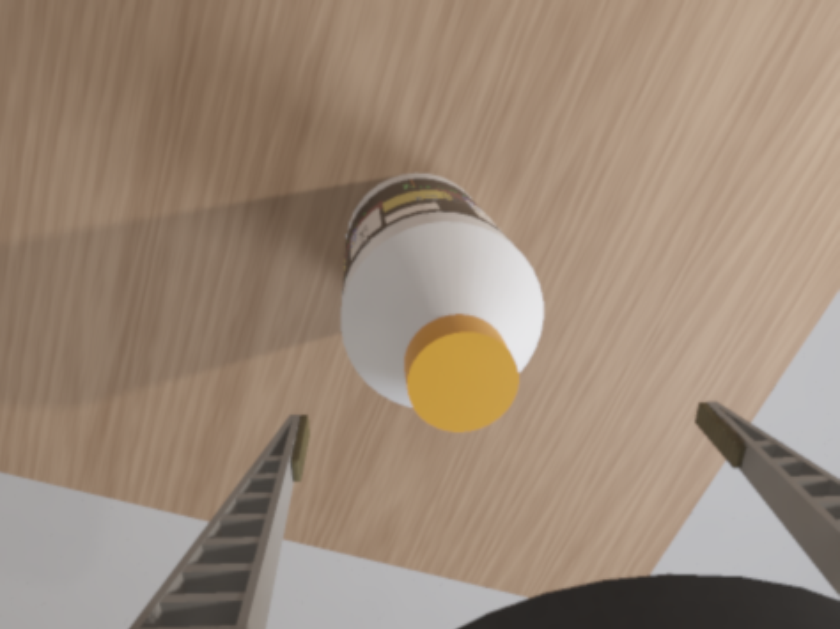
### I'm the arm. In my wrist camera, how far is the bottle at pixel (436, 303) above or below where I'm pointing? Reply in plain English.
The up/down offset of the bottle at pixel (436, 303) from the tool axis, in the tool frame, is 2.1 cm up.

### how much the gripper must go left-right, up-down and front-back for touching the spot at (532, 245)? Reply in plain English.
The displacement from the fingertips to the spot at (532, 245) in the end-effector frame is 4.2 cm right, 0.1 cm up and 15.4 cm forward.

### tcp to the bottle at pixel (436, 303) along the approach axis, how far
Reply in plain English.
The remaining forward travel before the fingers are even with the bottle at pixel (436, 303) is 2.7 cm.

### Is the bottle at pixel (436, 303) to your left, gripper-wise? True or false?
true

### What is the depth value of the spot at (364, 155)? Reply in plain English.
From the viewpoint of this photo, the spot at (364, 155) is 27.8 cm away.

